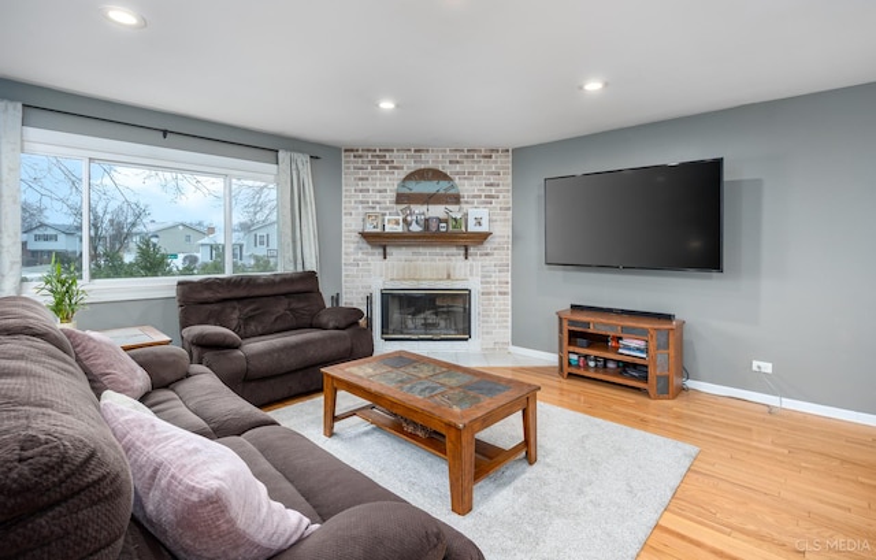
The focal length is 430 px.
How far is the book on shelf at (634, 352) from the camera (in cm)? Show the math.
Opposite edges: (617, 349), (647, 355)
Actual span ~ 26.2 cm
Span in pixels = sqrt((647 - 617)**2 + (355 - 349)**2) = 31 px
Distance = focal length * actual span / span in pixels = 430 * 26.2 / 31 = 363.4 cm
